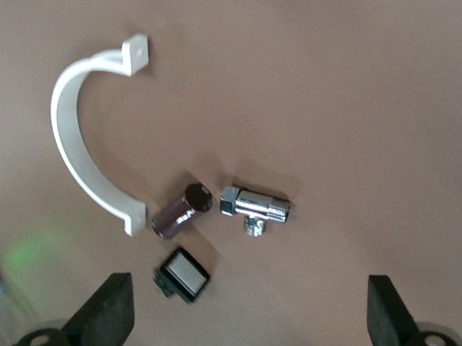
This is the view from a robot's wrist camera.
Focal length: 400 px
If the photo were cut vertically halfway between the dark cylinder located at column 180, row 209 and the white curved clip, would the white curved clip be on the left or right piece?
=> left
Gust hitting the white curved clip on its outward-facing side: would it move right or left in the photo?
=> right
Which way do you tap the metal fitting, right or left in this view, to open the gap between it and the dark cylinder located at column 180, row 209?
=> right
